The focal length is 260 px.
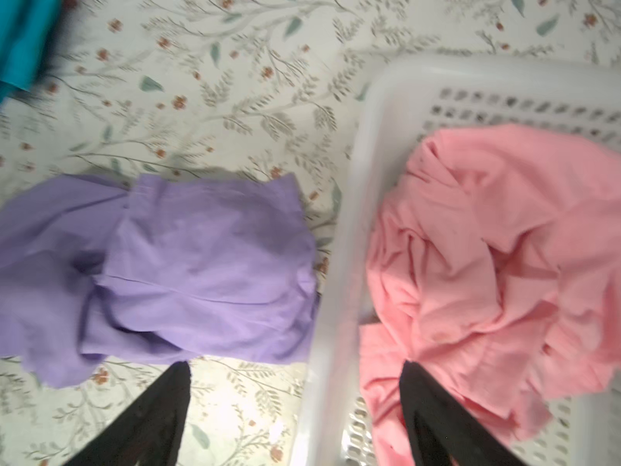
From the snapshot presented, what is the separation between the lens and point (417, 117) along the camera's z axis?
208mm

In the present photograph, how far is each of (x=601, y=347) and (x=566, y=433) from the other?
76mm

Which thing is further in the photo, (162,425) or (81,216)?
(81,216)

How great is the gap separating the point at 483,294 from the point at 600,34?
302mm

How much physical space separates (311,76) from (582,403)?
0.38 meters

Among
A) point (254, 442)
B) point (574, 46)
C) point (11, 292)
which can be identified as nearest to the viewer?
point (11, 292)

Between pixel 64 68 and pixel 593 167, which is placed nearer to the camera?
pixel 593 167

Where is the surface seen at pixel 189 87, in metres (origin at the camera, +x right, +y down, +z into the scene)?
(-0.143, -0.160, 0.297)

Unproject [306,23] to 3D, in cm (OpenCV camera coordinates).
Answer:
(-0.5, -23.1, 30.2)

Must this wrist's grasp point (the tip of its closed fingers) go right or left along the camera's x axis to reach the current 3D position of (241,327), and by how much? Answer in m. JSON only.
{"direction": "left", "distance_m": 0.052}

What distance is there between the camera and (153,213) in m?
0.22

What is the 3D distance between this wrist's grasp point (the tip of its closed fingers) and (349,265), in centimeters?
7.9

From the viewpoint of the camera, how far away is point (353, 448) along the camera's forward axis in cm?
24.0

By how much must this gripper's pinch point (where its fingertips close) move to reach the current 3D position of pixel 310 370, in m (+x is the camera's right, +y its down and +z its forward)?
(0.005, 0.025, 0.057)

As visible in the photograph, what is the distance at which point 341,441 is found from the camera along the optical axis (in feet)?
0.79

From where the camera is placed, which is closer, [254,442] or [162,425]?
[162,425]

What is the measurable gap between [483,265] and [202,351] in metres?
0.23

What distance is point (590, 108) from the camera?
0.17m

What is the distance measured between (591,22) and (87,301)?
1.780 feet

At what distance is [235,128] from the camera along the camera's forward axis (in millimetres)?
287

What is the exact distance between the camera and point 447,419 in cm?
7.4

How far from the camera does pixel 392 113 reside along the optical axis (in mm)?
192

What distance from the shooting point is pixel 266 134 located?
0.28 meters

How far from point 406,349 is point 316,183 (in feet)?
0.55

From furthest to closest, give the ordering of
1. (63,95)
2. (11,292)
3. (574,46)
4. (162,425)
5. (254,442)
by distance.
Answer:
(63,95), (574,46), (254,442), (11,292), (162,425)

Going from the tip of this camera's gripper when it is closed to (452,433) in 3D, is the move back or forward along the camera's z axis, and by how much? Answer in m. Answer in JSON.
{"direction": "back", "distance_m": 0.023}

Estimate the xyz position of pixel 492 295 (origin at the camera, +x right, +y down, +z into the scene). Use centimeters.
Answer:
(13.2, 4.2, 19.9)
